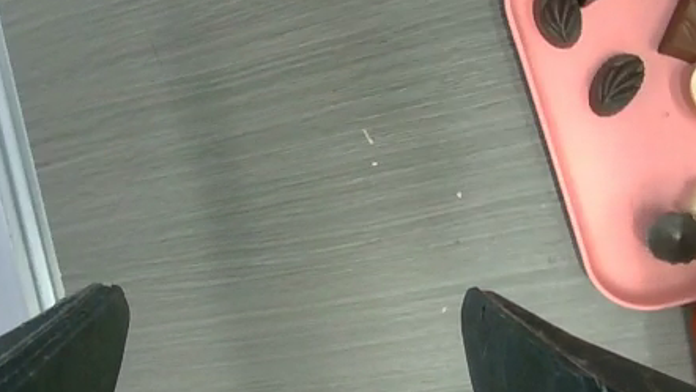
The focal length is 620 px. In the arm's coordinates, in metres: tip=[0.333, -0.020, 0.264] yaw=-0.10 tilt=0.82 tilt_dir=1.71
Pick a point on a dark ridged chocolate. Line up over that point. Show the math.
Dark ridged chocolate: at (555, 7)
Going straight down, the gripper lands at: (392, 218)
Gap right in the image ≈ 0.090 m
Gap up in the image ≈ 0.121 m
Image right, in the arm's axes = (cos(yaw), sin(yaw)) = (cos(-0.10), sin(-0.10)) = (0.995, -0.100)
Image up, in the arm's axes = (-sin(yaw), cos(yaw)) = (0.100, 0.995)
Move = gap right * image right + gap up * image up = 0.090 * (0.995, -0.100) + 0.121 * (0.100, 0.995) = (0.102, 0.111) m
New position = tip + move = (0.333, -0.020) + (0.102, 0.111) = (0.435, 0.091) m
Distance to move = sqrt(0.102^2 + 0.111^2) = 0.151 m
Lined up before the move (within 0.02 m)? 0.151 >= 0.02, so no
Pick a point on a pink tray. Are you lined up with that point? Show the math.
Pink tray: at (625, 167)
Going straight down, the gripper lands at: (392, 218)
Gap right in the image ≈ 0.134 m
Gap up in the image ≈ 0.034 m
Image right, in the arm's axes = (cos(yaw), sin(yaw)) = (cos(-0.10), sin(-0.10)) = (0.995, -0.100)
Image up, in the arm's axes = (-sin(yaw), cos(yaw)) = (0.100, 0.995)
Move = gap right * image right + gap up * image up = 0.134 * (0.995, -0.100) + 0.034 * (0.100, 0.995) = (0.137, 0.020) m
New position = tip + move = (0.333, -0.020) + (0.137, 0.020) = (0.470, 0.000) m
Distance to move = sqrt(0.137^2 + 0.020^2) = 0.138 m
Lined up (within 0.02 m)? 0.138 >= 0.02, so no
